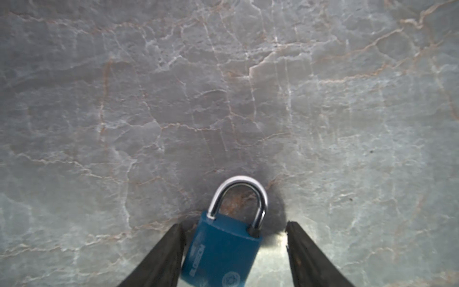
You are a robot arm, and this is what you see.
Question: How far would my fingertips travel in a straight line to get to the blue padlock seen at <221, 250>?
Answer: ~9 millimeters

